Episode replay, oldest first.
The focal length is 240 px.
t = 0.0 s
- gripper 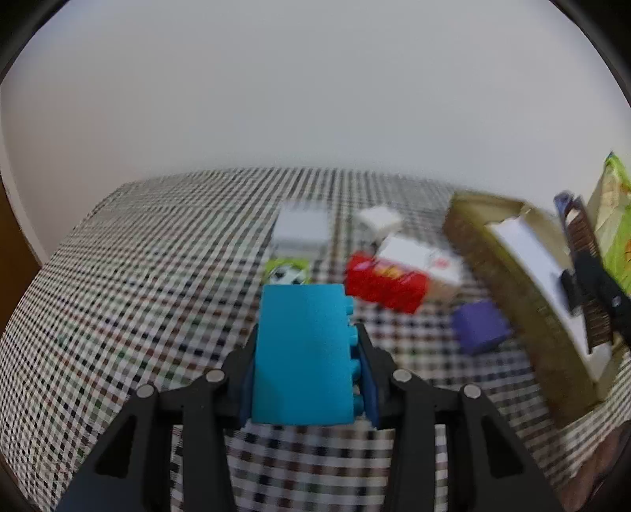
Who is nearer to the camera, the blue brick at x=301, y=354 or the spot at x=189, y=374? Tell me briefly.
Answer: It looks like the blue brick at x=301, y=354 is nearer.
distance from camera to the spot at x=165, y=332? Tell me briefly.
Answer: Somewhere near 18 centimetres.
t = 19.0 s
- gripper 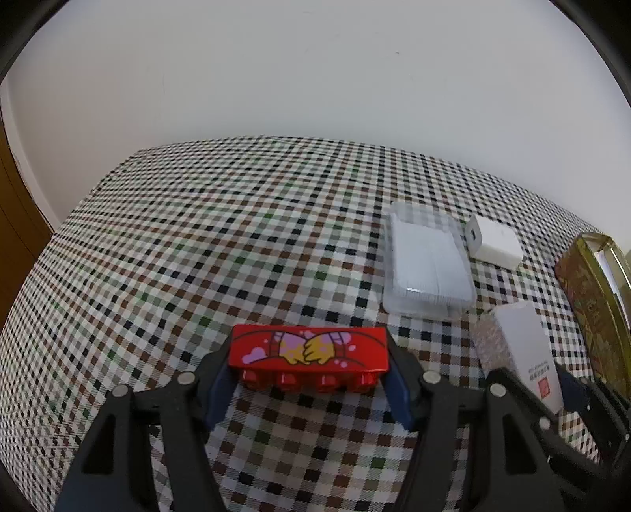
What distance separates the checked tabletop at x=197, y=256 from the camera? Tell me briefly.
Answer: 22 centimetres, roughly.
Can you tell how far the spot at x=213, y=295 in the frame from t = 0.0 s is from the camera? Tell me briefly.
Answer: That's 22 centimetres.
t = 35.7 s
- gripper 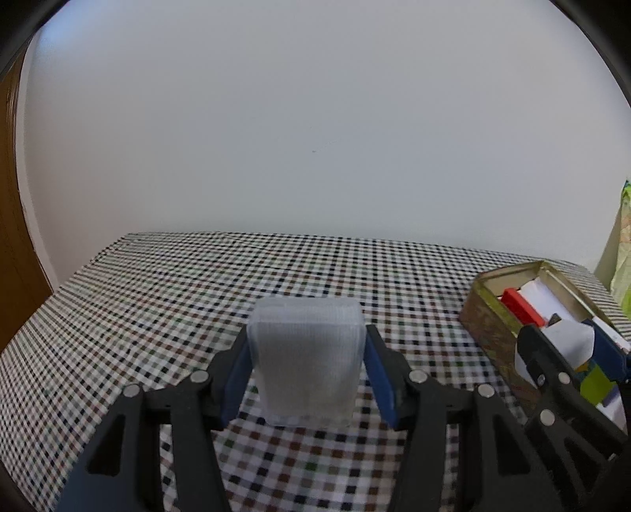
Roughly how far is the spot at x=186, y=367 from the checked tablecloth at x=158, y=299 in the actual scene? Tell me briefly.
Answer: I get 11 centimetres.
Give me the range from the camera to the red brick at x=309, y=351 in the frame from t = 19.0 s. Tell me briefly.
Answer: Its depth is about 9 centimetres.
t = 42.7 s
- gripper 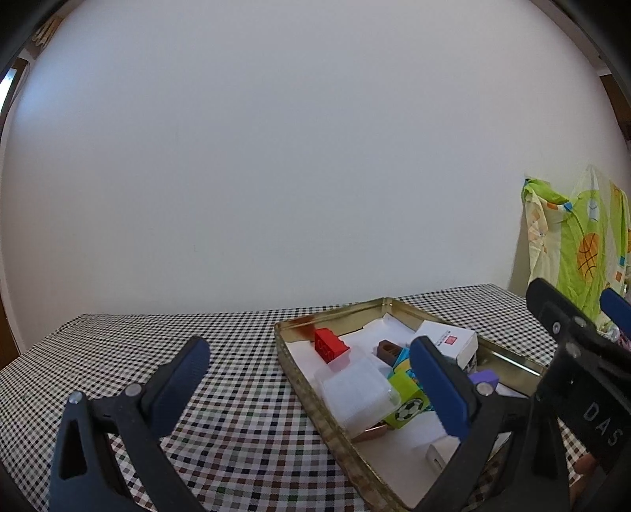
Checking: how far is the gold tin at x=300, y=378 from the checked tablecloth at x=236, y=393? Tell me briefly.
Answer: Looks like 8 centimetres.
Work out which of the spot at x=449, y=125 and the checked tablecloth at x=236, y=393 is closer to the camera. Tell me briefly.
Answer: The checked tablecloth at x=236, y=393.
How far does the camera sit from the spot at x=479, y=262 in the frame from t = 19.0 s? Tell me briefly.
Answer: The depth is 21 centimetres.
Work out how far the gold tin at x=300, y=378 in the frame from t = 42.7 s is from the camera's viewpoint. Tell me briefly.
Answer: It's roughly 21 centimetres from the lens.
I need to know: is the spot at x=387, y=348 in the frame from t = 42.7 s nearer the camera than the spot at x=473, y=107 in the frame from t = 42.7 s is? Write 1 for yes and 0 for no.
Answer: 1
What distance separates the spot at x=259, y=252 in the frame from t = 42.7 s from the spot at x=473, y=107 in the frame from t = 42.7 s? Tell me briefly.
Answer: Approximately 62 centimetres.
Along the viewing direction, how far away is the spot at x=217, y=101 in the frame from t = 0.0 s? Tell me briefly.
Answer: Around 37 centimetres.
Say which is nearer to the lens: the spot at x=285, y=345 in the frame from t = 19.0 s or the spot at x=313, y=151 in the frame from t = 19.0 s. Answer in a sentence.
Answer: The spot at x=285, y=345 in the frame from t = 19.0 s sits closer.
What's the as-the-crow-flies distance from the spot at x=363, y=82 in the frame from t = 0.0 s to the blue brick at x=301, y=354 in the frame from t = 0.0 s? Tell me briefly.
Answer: roughly 43 centimetres
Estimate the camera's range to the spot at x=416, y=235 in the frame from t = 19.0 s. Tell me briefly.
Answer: Around 21 centimetres.
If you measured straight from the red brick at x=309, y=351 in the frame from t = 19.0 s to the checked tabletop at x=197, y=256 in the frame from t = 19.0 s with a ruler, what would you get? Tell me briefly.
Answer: It's about 17 centimetres.
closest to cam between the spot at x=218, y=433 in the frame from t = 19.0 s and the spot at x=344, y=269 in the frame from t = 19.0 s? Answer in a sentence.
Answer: It's the spot at x=218, y=433 in the frame from t = 19.0 s.
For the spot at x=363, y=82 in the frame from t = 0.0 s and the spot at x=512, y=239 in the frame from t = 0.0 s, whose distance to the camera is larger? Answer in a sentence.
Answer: I think the spot at x=363, y=82 in the frame from t = 0.0 s.
